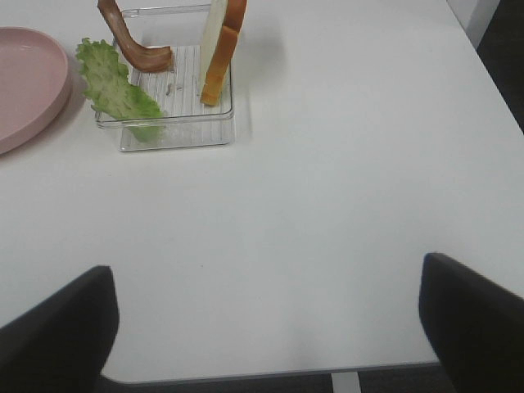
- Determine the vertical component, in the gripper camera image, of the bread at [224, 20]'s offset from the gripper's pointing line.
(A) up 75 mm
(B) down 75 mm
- A
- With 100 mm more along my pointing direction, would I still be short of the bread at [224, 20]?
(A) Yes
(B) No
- A
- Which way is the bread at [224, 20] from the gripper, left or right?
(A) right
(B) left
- B
